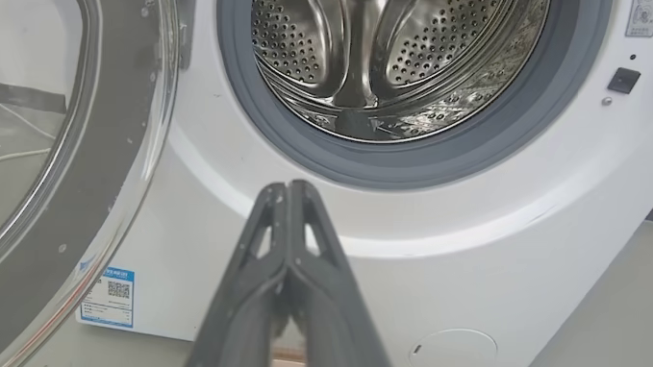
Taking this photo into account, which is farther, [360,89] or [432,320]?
[360,89]

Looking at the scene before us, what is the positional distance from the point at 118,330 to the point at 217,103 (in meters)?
0.39

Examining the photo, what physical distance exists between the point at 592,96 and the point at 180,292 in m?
0.49

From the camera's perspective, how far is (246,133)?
47.2 cm

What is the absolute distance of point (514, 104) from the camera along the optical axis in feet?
1.58

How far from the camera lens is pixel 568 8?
421 mm

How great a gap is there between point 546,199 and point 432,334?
0.23m

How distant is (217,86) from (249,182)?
10.9 centimetres

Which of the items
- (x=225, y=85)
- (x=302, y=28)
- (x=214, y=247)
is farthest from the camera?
(x=302, y=28)

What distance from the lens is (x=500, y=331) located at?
0.62 metres

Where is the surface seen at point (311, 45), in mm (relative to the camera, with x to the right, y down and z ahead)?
(-28, -233, 792)

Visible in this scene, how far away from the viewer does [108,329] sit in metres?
0.64

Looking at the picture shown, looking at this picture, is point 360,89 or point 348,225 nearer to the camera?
point 348,225

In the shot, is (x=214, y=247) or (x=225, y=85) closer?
(x=225, y=85)

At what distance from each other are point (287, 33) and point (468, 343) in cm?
54.0

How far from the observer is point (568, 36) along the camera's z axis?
428 millimetres

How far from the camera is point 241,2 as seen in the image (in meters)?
0.40

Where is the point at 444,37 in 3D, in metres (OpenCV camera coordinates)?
(0.197, -0.246, 0.804)

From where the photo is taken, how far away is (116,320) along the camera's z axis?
0.60 m

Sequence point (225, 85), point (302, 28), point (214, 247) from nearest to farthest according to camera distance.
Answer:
point (225, 85) < point (214, 247) < point (302, 28)

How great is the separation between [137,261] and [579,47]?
50.8 centimetres

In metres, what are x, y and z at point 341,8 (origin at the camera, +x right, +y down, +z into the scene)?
(0.023, -0.285, 0.764)

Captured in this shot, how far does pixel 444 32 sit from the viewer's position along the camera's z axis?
0.80m
